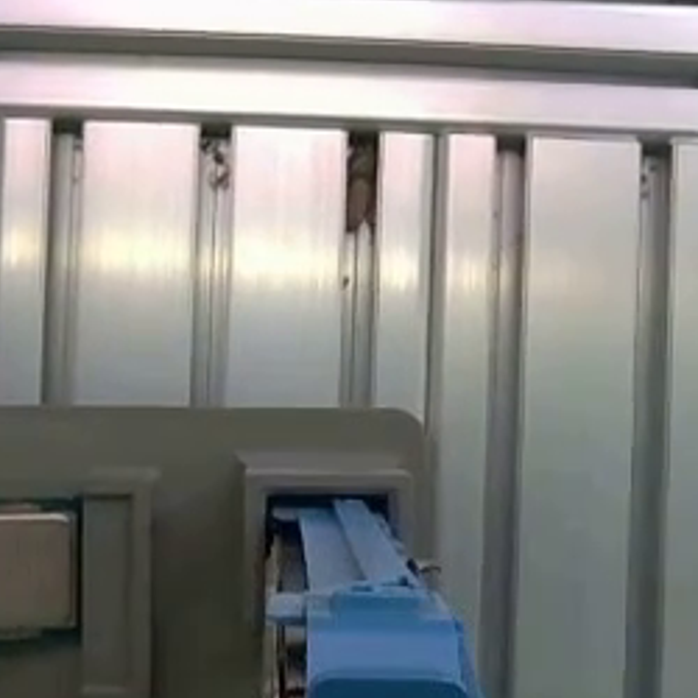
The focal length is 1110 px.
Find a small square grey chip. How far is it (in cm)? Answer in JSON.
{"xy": [9, 570], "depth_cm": 27.8}
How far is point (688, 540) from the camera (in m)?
0.301
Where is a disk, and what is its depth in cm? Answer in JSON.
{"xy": [367, 665], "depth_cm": 12.5}
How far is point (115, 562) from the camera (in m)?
0.281
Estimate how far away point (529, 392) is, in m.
0.301
